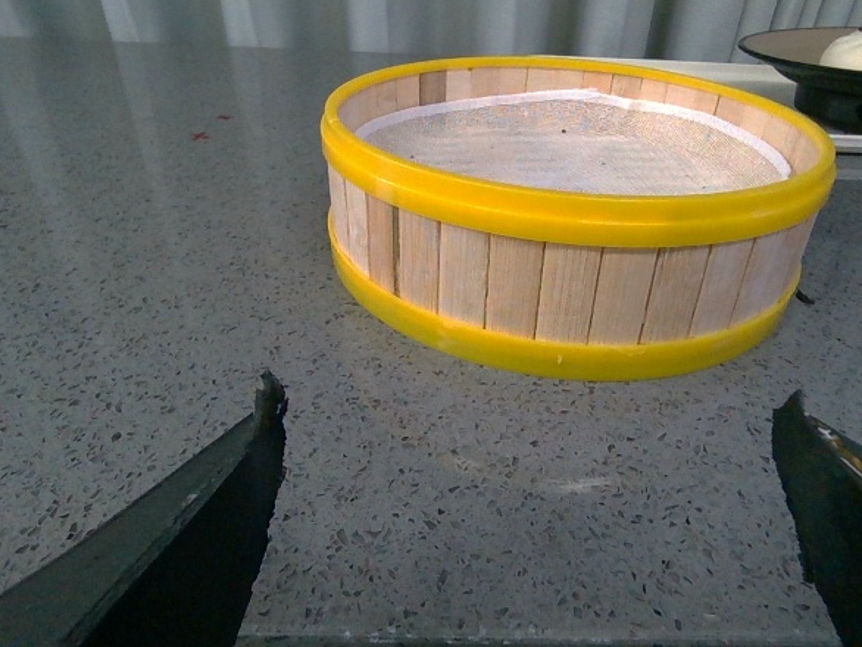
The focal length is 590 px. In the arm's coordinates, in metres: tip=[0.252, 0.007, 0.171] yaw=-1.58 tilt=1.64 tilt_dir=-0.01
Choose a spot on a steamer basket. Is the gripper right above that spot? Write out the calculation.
Steamer basket: at (574, 236)
Going straight down, the gripper lands at: (503, 640)
Gap right in the picture ≈ 0.022 m
Gap up in the picture ≈ 0.083 m
Picture right, in the arm's axes = (cos(yaw), sin(yaw)) = (cos(-1.58), sin(-1.58)) = (-0.009, -1.000)
Picture up, in the arm's axes = (-sin(yaw), cos(yaw)) = (1.000, -0.009)
Move = gap right × picture right + gap up × picture up = 0.022 × (-0.009, -1.000) + 0.083 × (1.000, -0.009) = (0.083, -0.023) m
New position = tip + move = (0.252, 0.007) + (0.083, -0.023) = (0.335, -0.016) m
Length of the move = √(0.083² + (-0.023)²) = 0.086 m
Lined up (within 0.02 m)? 0.086 ≥ 0.02, so no
